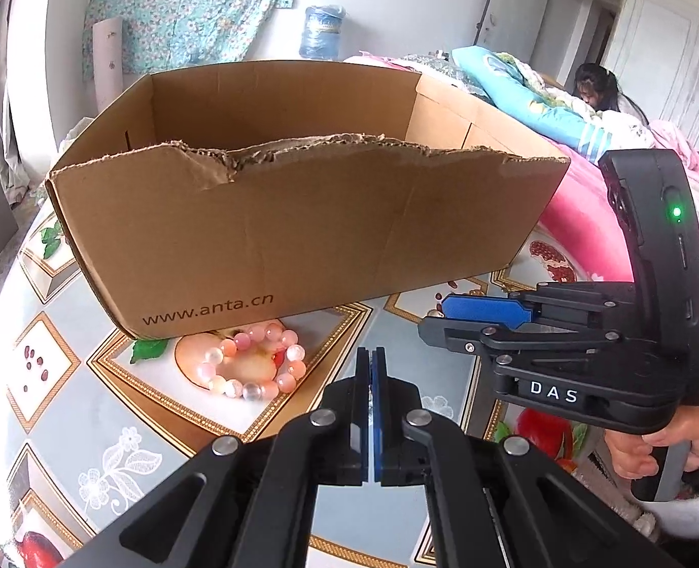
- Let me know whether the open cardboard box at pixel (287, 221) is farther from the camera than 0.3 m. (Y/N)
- N.
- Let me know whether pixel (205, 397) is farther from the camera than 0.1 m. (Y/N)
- Y.
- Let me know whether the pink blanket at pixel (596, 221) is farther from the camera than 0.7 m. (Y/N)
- N.
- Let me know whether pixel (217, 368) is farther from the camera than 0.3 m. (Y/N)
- N.
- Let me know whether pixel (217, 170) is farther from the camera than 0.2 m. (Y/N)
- N.
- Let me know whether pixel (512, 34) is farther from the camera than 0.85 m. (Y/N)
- Y.
